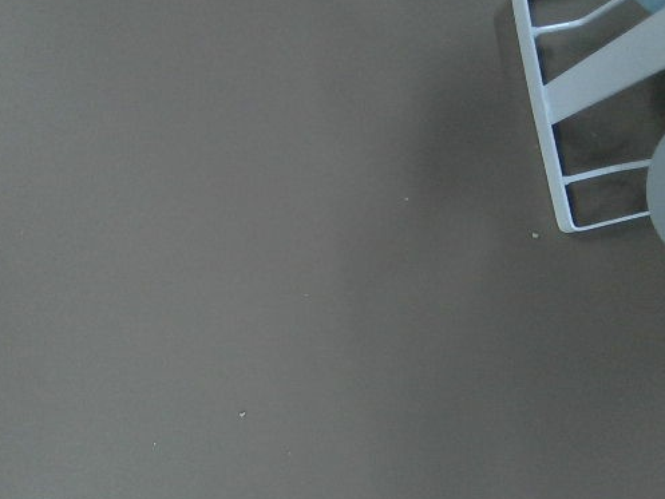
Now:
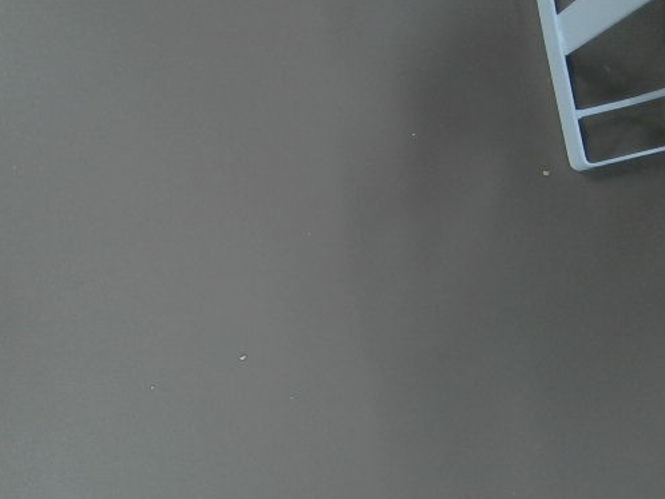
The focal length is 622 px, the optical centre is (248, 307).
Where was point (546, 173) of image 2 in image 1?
[535, 235]
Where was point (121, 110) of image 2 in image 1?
[124, 176]
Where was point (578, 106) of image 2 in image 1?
[565, 172]
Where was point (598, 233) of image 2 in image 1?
[586, 293]
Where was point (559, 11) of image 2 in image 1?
[546, 82]
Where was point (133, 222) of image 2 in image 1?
[136, 284]
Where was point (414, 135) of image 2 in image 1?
[406, 200]
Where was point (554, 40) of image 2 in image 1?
[541, 109]
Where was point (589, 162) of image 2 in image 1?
[576, 226]
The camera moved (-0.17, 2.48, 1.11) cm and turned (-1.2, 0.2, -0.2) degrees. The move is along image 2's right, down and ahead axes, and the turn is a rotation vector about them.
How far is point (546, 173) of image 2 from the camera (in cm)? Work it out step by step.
Match in image 1: (535, 235)
Lens distortion: small
With the camera's turn undone = (535, 235) rotated by (1.2, -0.2, 0.2) degrees = (533, 223)
Shift in y = 223 − 173 = 50 px
Pixels from centre = 223 − 307 = -84 px
Depth = (focal length × move down − pixels from centre × move ahead) / shift = (622 × 2.48 − (-84) × 1.11) / 50 = (1542.56 − (-93.24)) / 50 = 1635.8 / 50 = 32.7 cm
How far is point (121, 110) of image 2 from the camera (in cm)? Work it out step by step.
Match in image 1: (124, 176)
Lens distortion: small
With the camera's turn undone = (124, 176) rotated by (1.2, -0.2, 0.2) degrees = (122, 162)
Shift in y = 162 − 110 = 52 px
Pixels from centre = 162 − 307 = -145 px
Depth = (focal length × move down − pixels from centre × move ahead) / shift = (622 × 2.48 − (-145) × 1.11) / 52 = (1542.56 − (-160.95)) / 52 = 1703.51 / 52 = 32.8 cm
